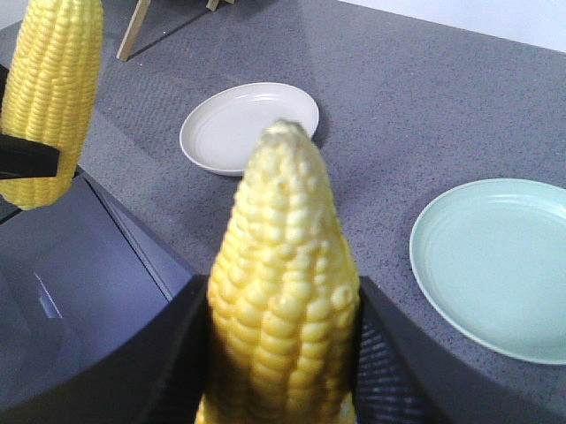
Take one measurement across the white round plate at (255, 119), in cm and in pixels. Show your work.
Physical size ≈ 19.9 cm
Edges: (187, 156), (306, 92)
Size in the image = √((306 - 187)² + (156 - 92)²) = 135 px
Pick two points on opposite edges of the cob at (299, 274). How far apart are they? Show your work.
Physical size ≈ 3.4 cm
Edges: (212, 271), (357, 276)
Size in the image = √((357 - 212)² + (276 - 271)²) = 145 px
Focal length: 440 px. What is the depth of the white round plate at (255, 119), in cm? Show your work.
Depth = focal length × physical size / size in the image = 440 × 19.9 / 135 = 64.9 cm
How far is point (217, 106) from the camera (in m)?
0.698
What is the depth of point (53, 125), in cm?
26.1
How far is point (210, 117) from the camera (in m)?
0.686
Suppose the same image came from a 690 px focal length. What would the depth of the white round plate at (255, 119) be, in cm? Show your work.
Depth = focal length × physical size / size in the image = 690 × 19.9 / 135 = 101.7 cm
